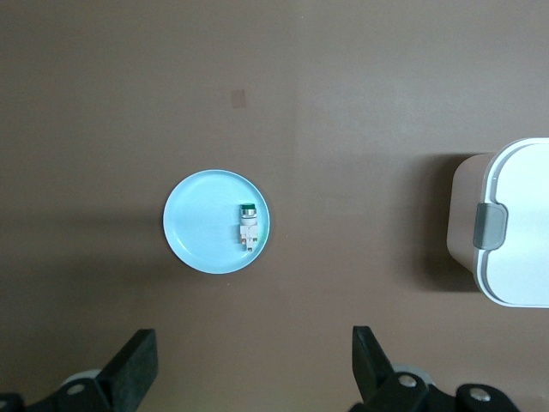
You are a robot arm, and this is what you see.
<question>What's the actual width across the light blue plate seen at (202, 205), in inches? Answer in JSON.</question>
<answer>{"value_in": 7.3}</answer>
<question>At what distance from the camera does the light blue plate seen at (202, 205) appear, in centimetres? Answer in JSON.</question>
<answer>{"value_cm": 58.7}</answer>
